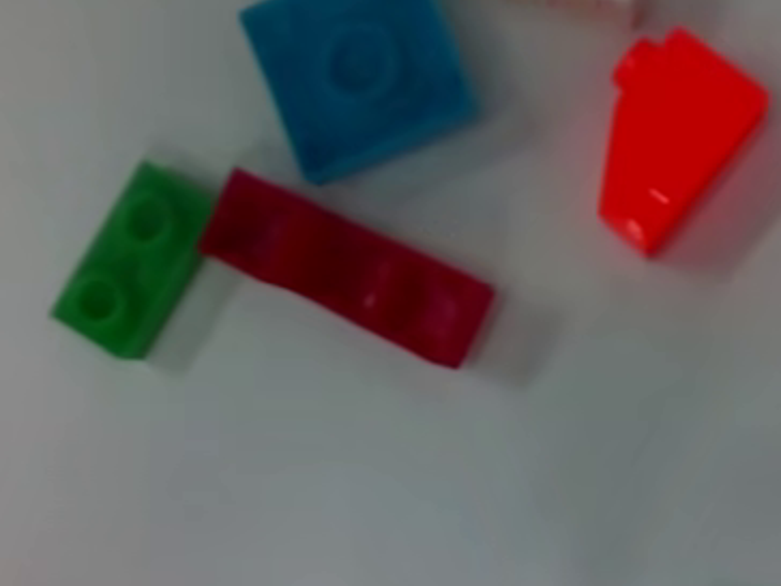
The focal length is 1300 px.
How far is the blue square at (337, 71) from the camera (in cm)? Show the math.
True size: about 3.1 cm
Edges: (275, 98), (445, 25)
Apparent size = sqrt((445 - 275)^2 + (98 - 25)^2) = 185 px
Depth = focal length * true size / apparent size = 1300 * 3.1 / 185 = 21.8 cm
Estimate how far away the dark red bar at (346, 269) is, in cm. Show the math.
True size: about 4.9 cm
Edges: (216, 208), (476, 330)
Apparent size = sqrt((476 - 216)^2 + (330 - 208)^2) = 287 px
Depth = focal length * true size / apparent size = 1300 * 4.9 / 287 = 22.2 cm
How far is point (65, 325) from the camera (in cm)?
22.2
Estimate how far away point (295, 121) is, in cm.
21.9
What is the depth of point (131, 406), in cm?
22.7
